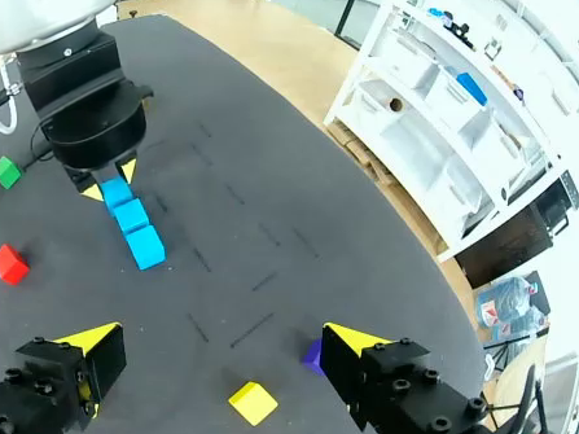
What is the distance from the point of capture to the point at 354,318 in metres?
0.30

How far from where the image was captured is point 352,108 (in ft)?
5.04

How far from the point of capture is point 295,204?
14.03 inches

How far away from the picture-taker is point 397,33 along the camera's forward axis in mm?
1062

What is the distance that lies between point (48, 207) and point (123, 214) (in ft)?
0.39

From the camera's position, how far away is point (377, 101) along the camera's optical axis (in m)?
1.36

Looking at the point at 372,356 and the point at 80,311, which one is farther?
the point at 80,311

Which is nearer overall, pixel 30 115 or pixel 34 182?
pixel 34 182

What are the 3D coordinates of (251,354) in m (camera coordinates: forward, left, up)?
(0.246, 0.033, -0.136)

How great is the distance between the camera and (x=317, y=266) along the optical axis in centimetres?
32.2

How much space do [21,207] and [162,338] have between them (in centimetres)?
24.9

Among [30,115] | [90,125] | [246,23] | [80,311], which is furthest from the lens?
[246,23]

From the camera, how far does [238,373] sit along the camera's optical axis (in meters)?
0.23

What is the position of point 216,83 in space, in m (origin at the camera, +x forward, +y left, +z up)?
(0.443, 0.120, 0.244)

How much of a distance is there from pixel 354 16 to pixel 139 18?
298.3 centimetres

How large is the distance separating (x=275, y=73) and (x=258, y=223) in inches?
74.84

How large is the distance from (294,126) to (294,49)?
89.89 inches

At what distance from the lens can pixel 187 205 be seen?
0.995 feet

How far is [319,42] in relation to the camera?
8.391ft

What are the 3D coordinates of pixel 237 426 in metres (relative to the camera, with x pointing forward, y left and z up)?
(0.203, 0.039, -0.201)

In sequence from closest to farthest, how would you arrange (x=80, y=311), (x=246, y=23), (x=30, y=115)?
(x=80, y=311), (x=30, y=115), (x=246, y=23)

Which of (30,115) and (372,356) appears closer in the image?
(372,356)

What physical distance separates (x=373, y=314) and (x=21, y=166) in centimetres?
52.1
